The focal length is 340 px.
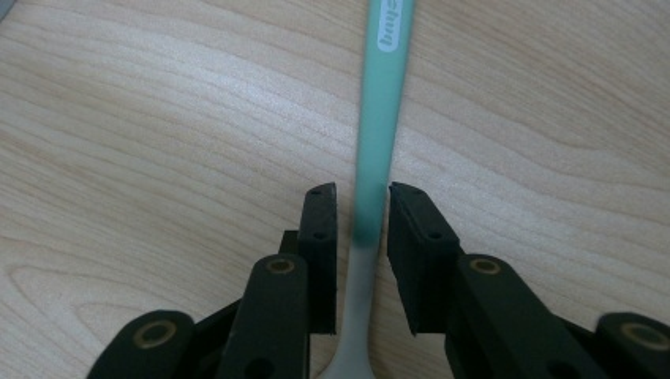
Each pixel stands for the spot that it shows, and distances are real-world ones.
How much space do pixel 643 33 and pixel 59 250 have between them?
0.22 meters

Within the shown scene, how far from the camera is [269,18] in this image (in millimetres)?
122

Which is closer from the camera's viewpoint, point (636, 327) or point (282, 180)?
point (636, 327)

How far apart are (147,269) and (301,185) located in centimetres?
6.2

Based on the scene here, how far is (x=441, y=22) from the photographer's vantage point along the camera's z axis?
0.392 feet

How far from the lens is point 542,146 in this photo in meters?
0.12

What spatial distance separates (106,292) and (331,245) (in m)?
0.10

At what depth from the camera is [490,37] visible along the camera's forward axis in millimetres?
119

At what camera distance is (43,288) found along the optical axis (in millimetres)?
121

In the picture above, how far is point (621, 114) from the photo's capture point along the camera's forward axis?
0.12m

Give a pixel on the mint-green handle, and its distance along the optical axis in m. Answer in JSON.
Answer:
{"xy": [380, 111], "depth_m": 0.115}

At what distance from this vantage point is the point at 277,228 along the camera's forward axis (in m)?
0.12

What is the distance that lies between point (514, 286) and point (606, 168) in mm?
84

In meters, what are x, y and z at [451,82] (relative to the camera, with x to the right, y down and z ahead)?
(0.040, -0.037, 0.119)

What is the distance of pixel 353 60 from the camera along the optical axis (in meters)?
0.12

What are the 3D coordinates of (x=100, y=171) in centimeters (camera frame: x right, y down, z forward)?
(-8.4, -0.6, 12.2)
